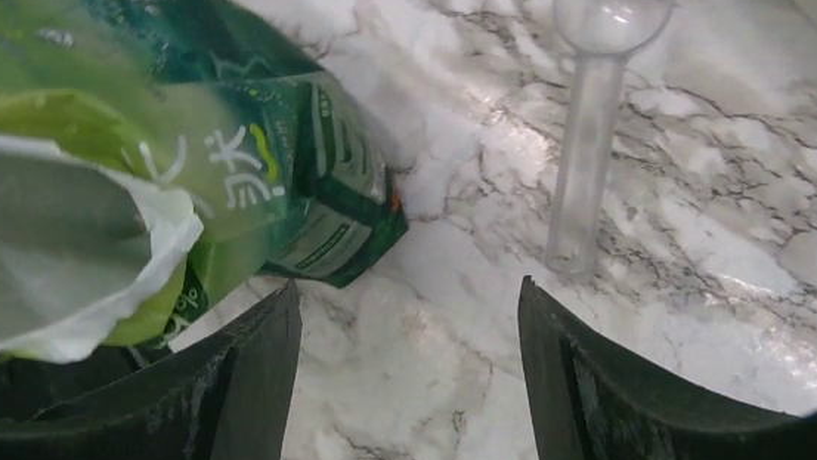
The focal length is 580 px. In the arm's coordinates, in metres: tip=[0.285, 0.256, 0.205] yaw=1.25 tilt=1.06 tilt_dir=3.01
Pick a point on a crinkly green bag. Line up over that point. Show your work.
Crinkly green bag: pixel (95, 55)
Spot straight below the gripper: (527, 306)
Gap right in the image ≈ -0.134 m
Gap up in the image ≈ 0.095 m
Image right, in the arm's axes = (cos(yaw), sin(yaw)) = (cos(1.25), sin(1.25)) = (0.315, 0.949)
Image up, in the arm's axes = (-sin(yaw), cos(yaw)) = (-0.949, 0.315)
Move = gap right × image right + gap up × image up = -0.134 × (0.315, 0.949) + 0.095 × (-0.949, 0.315) = (-0.132, -0.097) m
New position = tip + move = (0.285, 0.256) + (-0.132, -0.097) = (0.153, 0.159) m
Length of the move = √((-0.132)² + (-0.097)²) = 0.164 m
Lined up before the move (within 0.02 m)? 0.164 ≥ 0.02, so no
